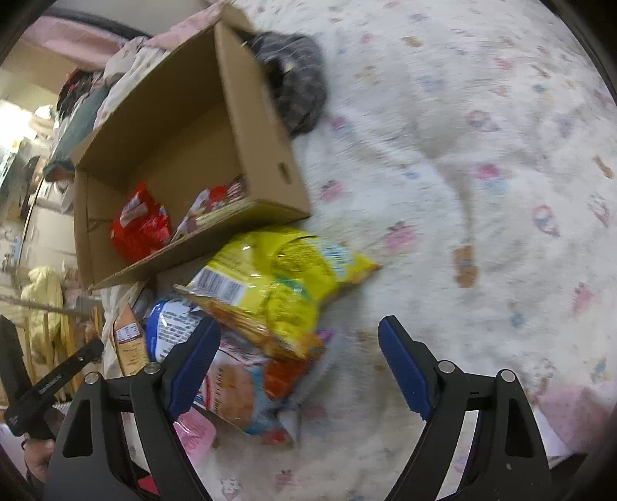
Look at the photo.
The camera sees the spot at (190, 236) at a depth of 13 cm.
The depth of the spot at (216, 389) is 12 cm.
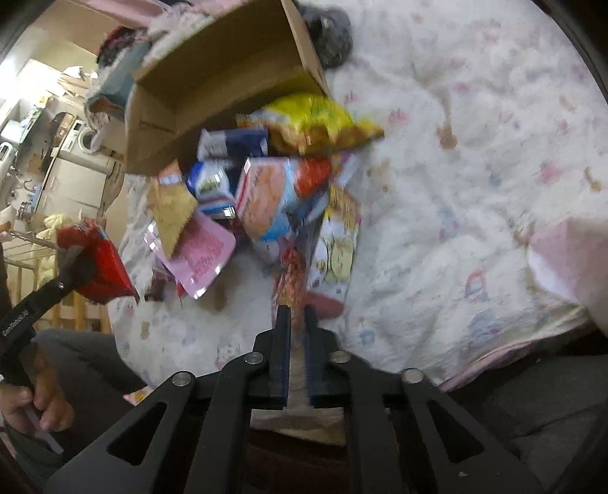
The camera sees the spot at (325, 358) at a depth of 8 cm.
The depth of the spot at (485, 160) is 14 cm.
